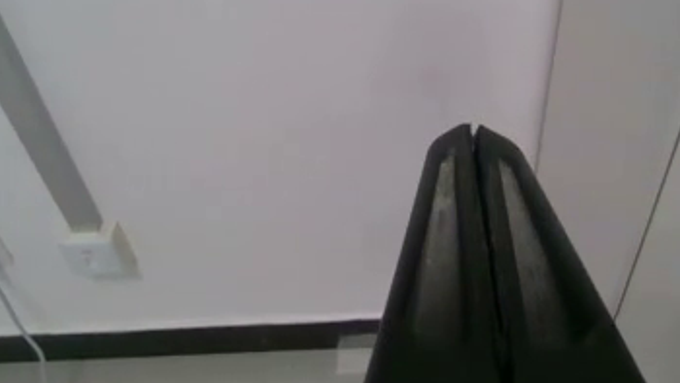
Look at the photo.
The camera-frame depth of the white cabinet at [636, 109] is 378 millimeters.
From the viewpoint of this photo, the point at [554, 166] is 593 millimeters away.
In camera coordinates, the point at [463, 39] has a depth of 582 millimeters.
